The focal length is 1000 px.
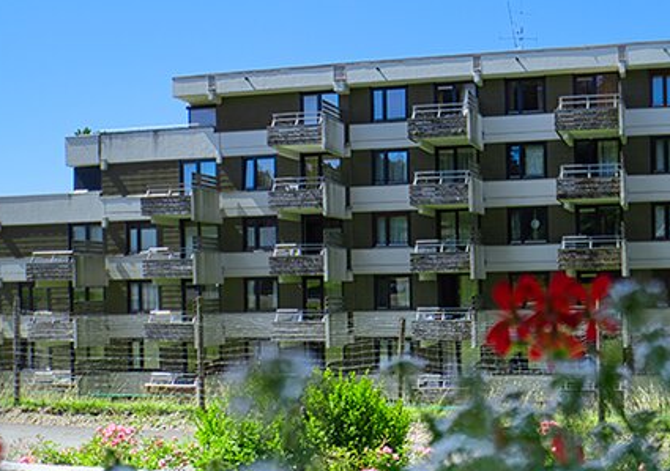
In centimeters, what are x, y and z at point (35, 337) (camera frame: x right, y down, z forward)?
(-1174, 411, 4050)

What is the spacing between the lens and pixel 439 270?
35.9 m

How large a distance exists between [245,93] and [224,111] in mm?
1179

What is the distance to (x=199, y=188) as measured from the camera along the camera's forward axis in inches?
1560

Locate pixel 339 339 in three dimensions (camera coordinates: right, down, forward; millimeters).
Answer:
(185, 3871, 37077)

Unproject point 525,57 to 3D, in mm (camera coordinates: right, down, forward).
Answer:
(7057, -6522, 37280)

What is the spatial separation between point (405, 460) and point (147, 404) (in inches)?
560

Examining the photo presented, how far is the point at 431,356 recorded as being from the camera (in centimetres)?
3464

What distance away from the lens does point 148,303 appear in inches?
1609

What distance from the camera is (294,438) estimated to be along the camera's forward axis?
6.36ft

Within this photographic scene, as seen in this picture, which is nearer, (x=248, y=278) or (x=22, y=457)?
(x=22, y=457)

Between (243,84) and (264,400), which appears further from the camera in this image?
(243,84)

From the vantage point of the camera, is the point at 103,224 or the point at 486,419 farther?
the point at 103,224

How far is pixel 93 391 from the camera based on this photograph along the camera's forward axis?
35.6 meters

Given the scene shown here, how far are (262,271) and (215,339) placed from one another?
10.4 feet

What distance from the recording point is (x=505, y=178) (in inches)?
1483

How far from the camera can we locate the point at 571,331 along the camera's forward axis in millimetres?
2083

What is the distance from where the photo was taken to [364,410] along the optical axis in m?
9.20

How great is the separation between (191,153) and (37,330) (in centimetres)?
920

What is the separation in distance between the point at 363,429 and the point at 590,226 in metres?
28.7

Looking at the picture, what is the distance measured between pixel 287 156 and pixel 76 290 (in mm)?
10230

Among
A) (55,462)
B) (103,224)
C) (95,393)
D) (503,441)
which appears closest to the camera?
(503,441)

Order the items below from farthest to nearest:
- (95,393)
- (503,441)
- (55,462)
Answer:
(95,393) → (55,462) → (503,441)
